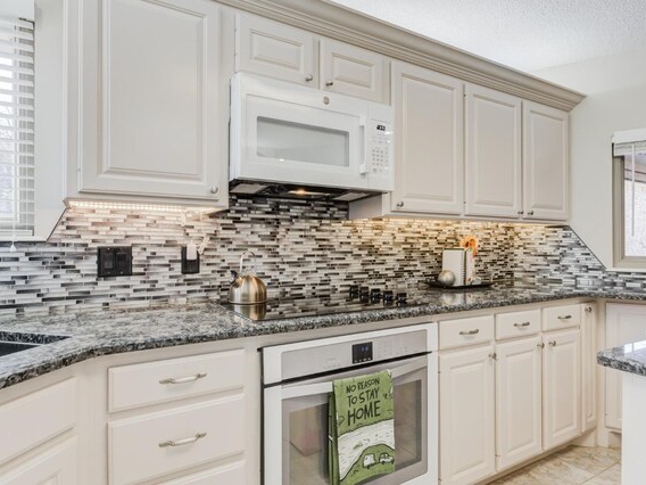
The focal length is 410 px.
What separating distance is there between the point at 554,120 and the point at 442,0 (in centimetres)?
129

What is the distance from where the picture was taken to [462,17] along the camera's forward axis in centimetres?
232

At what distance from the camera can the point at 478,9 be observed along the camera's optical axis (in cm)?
224

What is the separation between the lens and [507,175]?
263 cm

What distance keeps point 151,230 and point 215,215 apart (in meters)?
0.30

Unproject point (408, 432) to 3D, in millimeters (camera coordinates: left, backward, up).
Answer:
(-372, -1809, -823)

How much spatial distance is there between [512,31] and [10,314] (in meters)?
2.93

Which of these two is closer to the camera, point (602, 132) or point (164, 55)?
point (164, 55)

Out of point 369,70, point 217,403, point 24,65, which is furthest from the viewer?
point 369,70

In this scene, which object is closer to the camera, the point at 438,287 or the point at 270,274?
the point at 270,274

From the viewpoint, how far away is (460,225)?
2896 millimetres

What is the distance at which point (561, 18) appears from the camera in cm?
236

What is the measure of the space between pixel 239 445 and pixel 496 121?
2.29 m

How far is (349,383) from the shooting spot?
1.56 metres

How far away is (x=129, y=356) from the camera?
1.22 metres

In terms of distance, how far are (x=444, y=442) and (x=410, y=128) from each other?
1.55 m

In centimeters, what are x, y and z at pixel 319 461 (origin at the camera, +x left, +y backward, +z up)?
(2, -155, -82)

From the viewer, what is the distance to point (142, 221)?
1.81 meters

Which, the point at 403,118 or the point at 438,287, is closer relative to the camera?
the point at 403,118

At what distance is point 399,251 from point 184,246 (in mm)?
1328

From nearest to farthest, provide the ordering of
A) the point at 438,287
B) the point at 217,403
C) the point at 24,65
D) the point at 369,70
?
the point at 217,403 < the point at 24,65 < the point at 369,70 < the point at 438,287

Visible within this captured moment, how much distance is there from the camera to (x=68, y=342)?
117 cm

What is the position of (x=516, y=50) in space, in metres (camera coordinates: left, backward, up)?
(-1.28, -2.78, 1.27)
